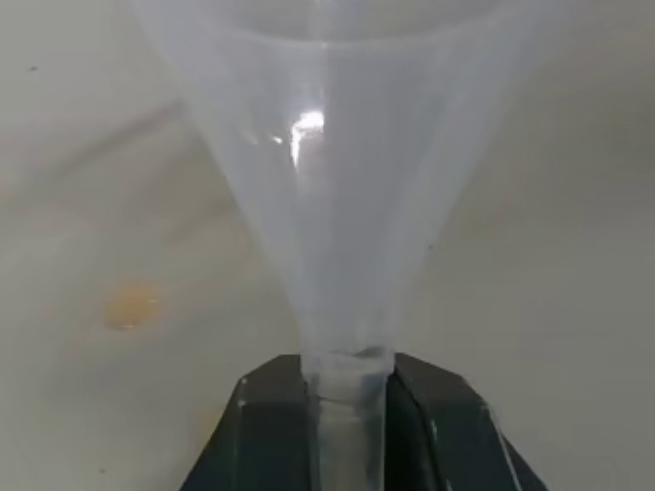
Q: The point at (119, 248) is how far from the camera?
[a] 7.2 centimeters [b] 13.0 centimeters
A: b
Q: Relative to the camera, is the point at (41, 205) farther off than the point at (455, 451)?
[a] No [b] Yes
A: b
Q: Estimate how far from the lens the point at (65, 168) is.
[a] 14.2 centimeters [b] 7.7 centimeters [c] 2.3 centimeters [d] 4.2 centimeters
A: a
Q: In this photo, does the point at (125, 306) lie less than 6.9 centimeters from the point the shot was taken from?
[a] Yes [b] No
A: b
Q: For this photo, is the point at (104, 238) or the point at (254, 488) closer to the camera?
[a] the point at (104, 238) [b] the point at (254, 488)
A: b
